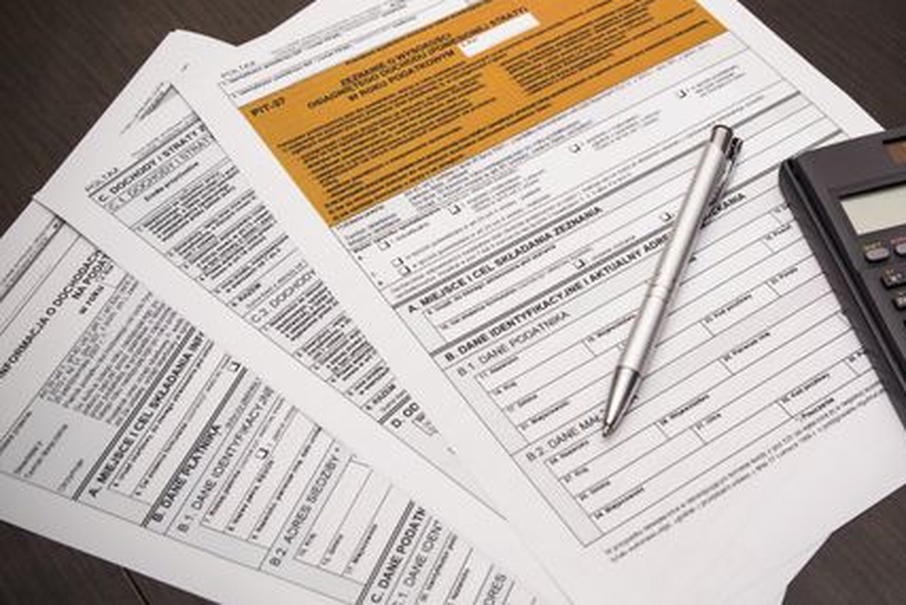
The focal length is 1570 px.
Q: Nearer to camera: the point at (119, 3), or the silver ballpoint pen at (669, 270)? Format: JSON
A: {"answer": "silver ballpoint pen at (669, 270)"}
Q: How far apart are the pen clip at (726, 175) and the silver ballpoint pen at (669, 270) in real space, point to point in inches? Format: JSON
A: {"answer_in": 2.3}
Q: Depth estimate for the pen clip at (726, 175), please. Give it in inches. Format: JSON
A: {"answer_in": 24.8}
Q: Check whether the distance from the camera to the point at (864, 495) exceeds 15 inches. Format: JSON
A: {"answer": true}
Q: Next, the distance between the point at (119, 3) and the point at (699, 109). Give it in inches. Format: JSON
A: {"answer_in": 10.3}
